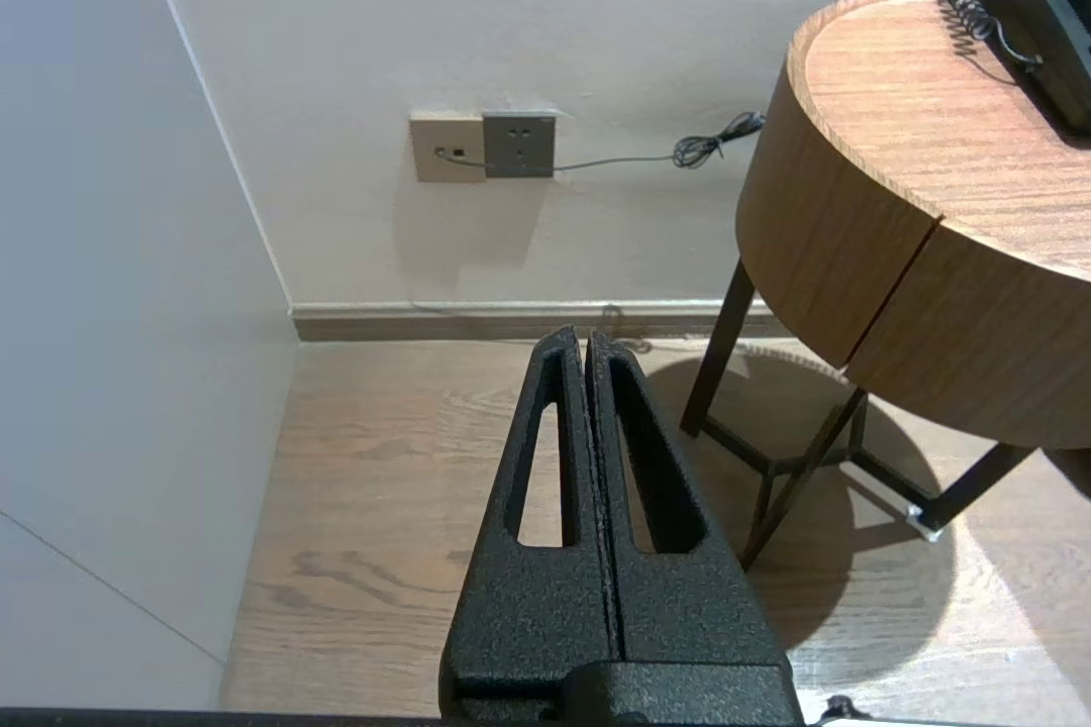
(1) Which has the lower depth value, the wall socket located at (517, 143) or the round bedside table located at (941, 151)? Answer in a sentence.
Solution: The nearer one is the round bedside table.
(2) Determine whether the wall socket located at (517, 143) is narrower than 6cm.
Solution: No.
